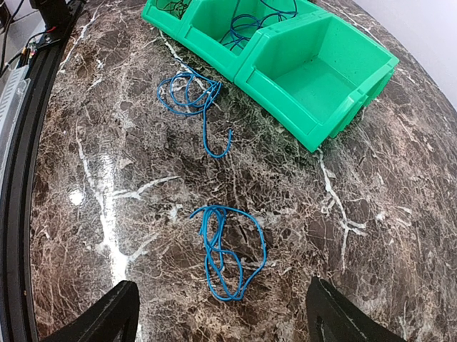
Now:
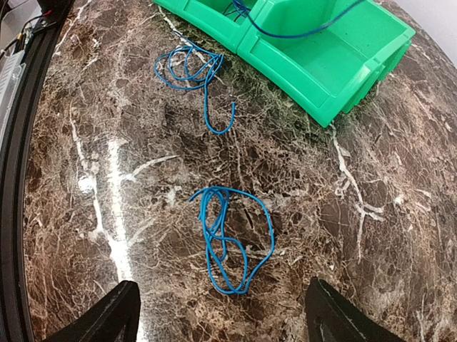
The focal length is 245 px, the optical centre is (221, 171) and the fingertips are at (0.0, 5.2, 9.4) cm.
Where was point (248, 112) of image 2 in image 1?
[243, 137]
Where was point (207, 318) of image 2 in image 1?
[206, 323]
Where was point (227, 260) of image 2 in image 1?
[224, 271]
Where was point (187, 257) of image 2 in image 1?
[188, 268]
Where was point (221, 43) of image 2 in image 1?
[218, 70]
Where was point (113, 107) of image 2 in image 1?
[117, 128]
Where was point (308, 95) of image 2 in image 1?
[298, 123]
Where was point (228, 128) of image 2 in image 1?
[225, 152]
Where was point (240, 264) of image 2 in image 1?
[236, 274]
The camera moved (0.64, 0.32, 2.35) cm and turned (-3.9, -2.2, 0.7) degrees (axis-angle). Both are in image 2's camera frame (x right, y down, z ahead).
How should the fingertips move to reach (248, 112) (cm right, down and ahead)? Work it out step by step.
Match in image 1: (243, 137)
Lens distortion: small
With the camera's turn undone = (243, 137) rotated by (3.9, 2.2, -0.7) degrees = (252, 119)
Disparity in y = 119 - 112 = 7 px, too small to triangulate
Estimated depth ≈ 23.7 cm
Right of the camera ≈ 2.7 cm
Down from the camera ≈ -5.9 cm
Offset = (right, down, depth) - fingertips = (2.7, -5.9, 23.7) - (0.0, 5.2, 9.4) = (2.7, -11.1, 14.3) cm
Would the fingertips close on that exact spot? no
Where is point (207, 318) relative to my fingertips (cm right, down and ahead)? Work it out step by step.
Match in image 1: (206, 323)
Lens distortion: too large to triangulate
Estimated depth ≈ 16.5 cm
Right of the camera ≈ -1.1 cm
Down from the camera ≈ 11.3 cm
Offset = (right, down, depth) - fingertips = (-1.1, 11.3, 16.5) - (0.0, 5.2, 9.4) = (-1.1, 6.1, 7.1) cm
Would the fingertips close on that exact spot? no
